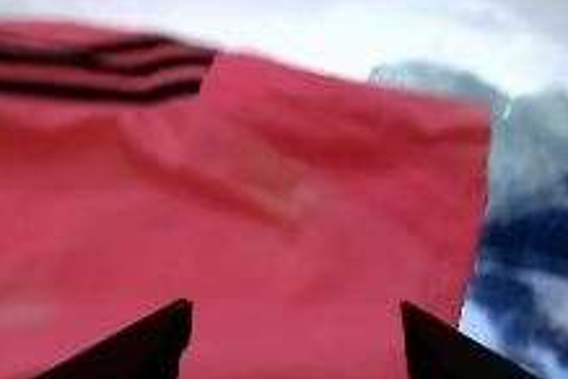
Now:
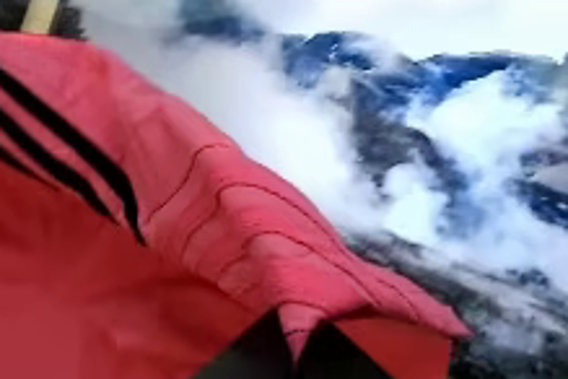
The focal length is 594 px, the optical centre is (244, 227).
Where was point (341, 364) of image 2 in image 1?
on the gripper
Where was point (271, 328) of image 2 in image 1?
on the gripper
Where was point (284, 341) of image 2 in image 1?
on the gripper
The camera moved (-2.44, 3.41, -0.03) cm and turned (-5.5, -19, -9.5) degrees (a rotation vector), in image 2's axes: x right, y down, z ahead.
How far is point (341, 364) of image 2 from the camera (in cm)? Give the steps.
Same point in image 1: it moves with the camera, so can't triangulate
Depth by eye ≈ 12.2 cm
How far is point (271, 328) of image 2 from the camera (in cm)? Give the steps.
Same point in image 1: it moves with the camera, so can't triangulate
Depth by eye ≈ 14.3 cm
